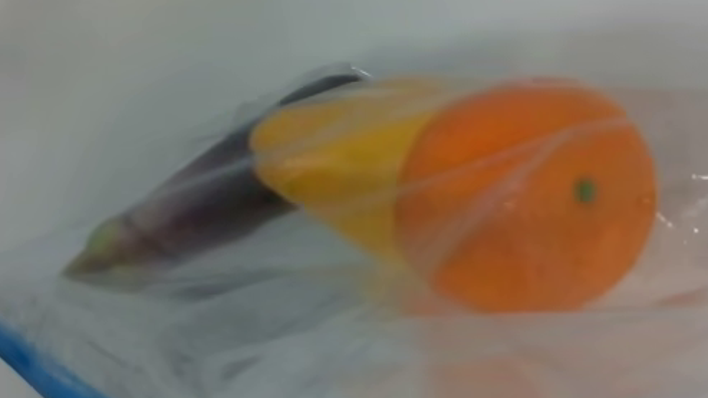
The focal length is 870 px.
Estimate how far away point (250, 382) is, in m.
0.384
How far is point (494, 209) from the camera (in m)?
0.321
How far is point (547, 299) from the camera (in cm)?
31.3
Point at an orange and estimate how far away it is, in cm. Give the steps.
Location: (526, 204)
Opposite edges: (399, 196), (655, 196)
Span in pixels = 655 − 399 = 256 px
Real span ≈ 9.4 cm
Distance = focal length × real span ÷ span in pixels = 870 × 9.4 ÷ 256 = 31.9 cm
